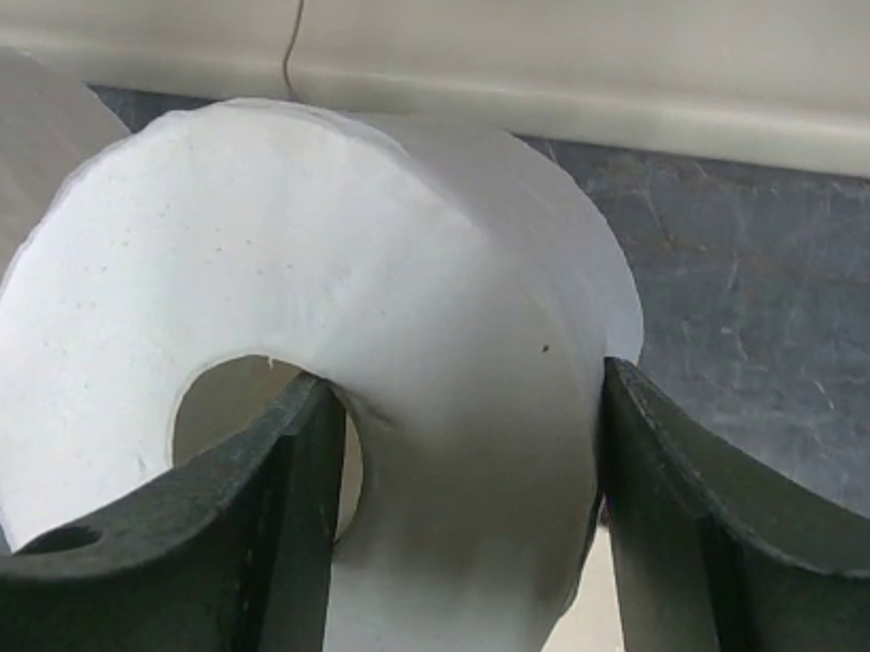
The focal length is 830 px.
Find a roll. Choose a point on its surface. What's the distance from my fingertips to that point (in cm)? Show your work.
Where the fingertips would meet: at (473, 379), depth ≈ 14.9 cm
Roll: at (419, 262), depth ≈ 12.2 cm
Ahead = object depth - fingertip depth = 12.2 - 14.9 = -2.7 cm
Right of the fingertips ≈ -0.8 cm
Down from the fingertips ≈ -2.1 cm
Straight-line distance = √(ahead² + right² + down²) = √((-2.7)² + (-0.8)² + (-2.1)²) = 3.5 cm
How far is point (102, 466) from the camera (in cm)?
13.9
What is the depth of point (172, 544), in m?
0.071
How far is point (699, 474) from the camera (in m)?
0.092
